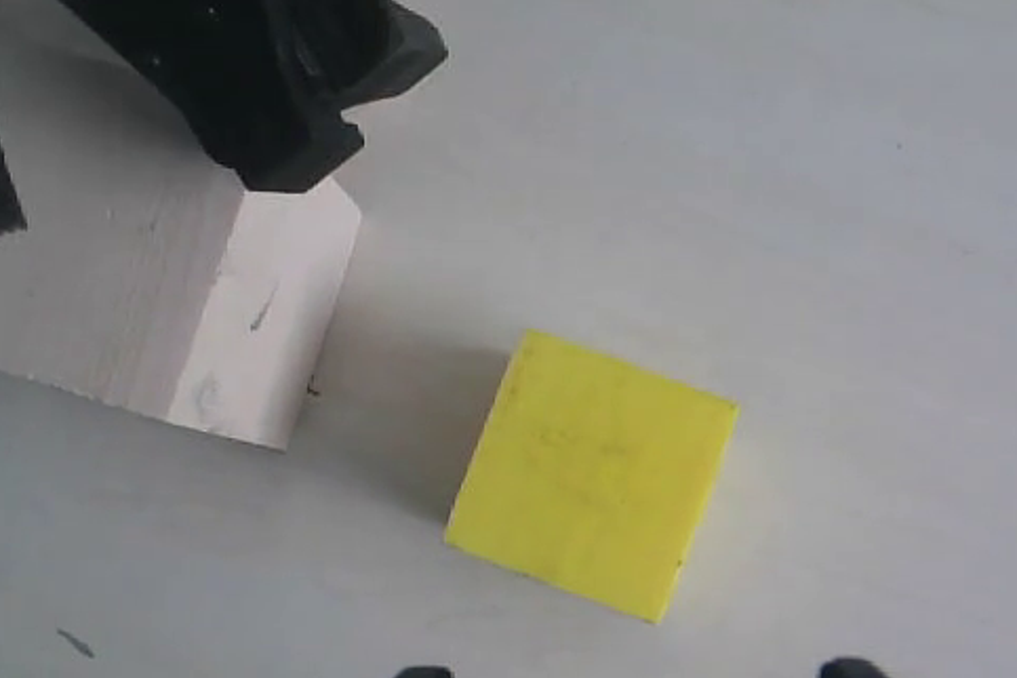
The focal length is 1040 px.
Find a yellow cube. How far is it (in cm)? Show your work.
Position in the image: (596, 460)
Endpoints: (551, 582), (632, 365)
Apparent size = sqrt((632 - 551)**2 + (582 - 365)**2) = 232 px
True size ~ 5.9 cm
Depth = focal length * true size / apparent size = 1040 * 5.9 / 232 = 26.4 cm
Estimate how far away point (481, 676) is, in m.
0.320
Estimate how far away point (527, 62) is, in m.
0.335
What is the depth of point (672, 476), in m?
0.262
